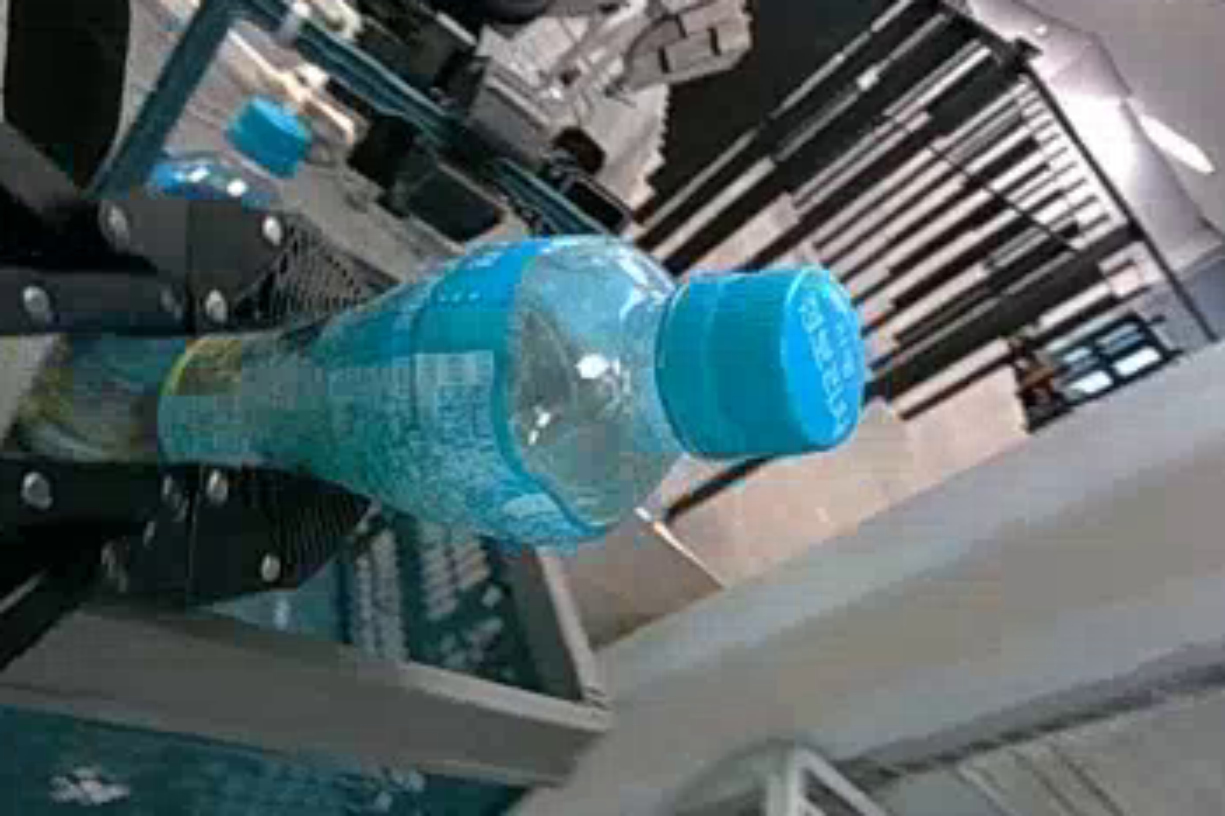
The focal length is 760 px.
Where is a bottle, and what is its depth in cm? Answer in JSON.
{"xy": [502, 400], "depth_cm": 11.7}
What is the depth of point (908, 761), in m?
0.318
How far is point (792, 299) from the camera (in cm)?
10.4
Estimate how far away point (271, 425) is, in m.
0.157
